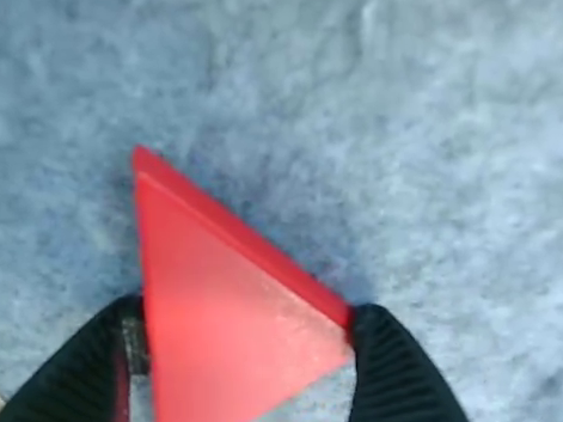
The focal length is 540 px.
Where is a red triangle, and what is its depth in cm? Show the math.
Pixel: (243, 329)
Opposite edges: (145, 310), (331, 292)
Apparent size = sqrt((331 - 145)^2 + (310 - 292)^2) = 187 px
Real size: about 3.8 cm
Depth = focal length * real size / apparent size = 540 * 3.8 / 187 = 11.0 cm
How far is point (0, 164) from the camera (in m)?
0.099
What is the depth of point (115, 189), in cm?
10.2
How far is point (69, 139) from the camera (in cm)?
9.6
